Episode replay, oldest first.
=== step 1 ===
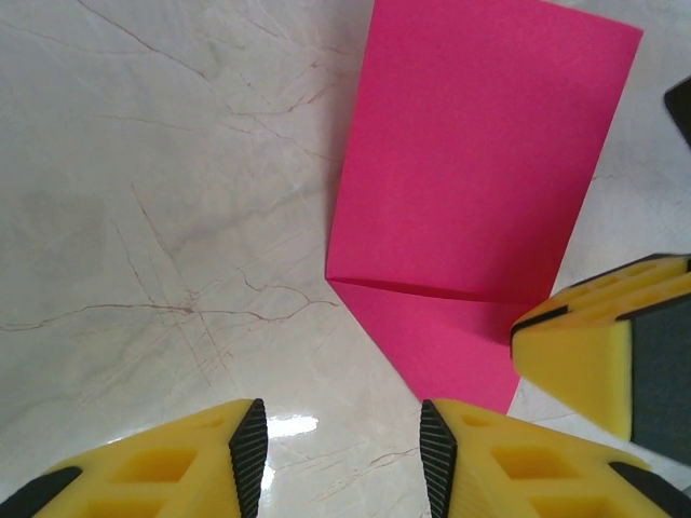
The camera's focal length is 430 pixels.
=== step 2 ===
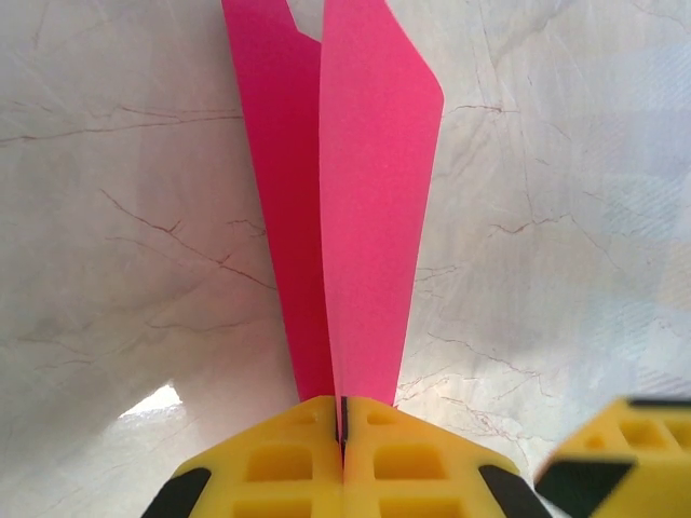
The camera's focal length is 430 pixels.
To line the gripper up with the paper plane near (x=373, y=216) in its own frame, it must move 0.027 meters up.
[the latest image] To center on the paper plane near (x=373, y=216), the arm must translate right.
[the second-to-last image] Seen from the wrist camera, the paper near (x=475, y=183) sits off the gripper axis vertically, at 0.031 meters up.
